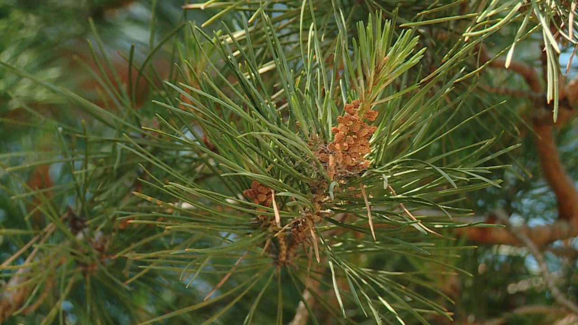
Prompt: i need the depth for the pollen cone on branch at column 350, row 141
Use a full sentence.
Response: The camera is separated from the pollen cone on branch at column 350, row 141 by 0.318 m.

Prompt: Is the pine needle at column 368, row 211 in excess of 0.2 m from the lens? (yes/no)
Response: yes

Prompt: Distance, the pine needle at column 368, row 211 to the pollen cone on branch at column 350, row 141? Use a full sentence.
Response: The straight-line distance between the pine needle at column 368, row 211 and the pollen cone on branch at column 350, row 141 is 0.026 m.

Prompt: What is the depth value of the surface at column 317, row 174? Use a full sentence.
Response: Along the camera's viewing axis, the surface at column 317, row 174 is 0.328 m out.

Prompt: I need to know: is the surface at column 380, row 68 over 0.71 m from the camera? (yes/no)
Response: no

